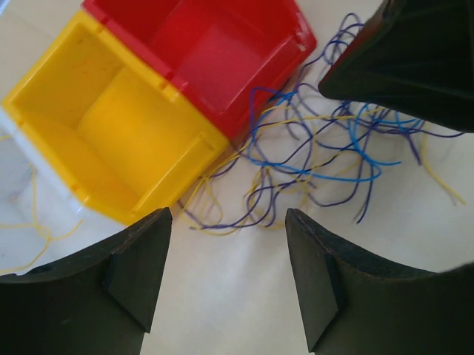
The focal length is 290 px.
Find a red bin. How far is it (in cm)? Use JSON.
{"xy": [218, 48], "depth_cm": 31.3}
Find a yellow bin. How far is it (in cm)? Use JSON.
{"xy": [129, 144], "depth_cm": 32.3}
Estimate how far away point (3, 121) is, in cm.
27.3
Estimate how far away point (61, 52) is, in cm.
27.3
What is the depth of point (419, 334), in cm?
4.6
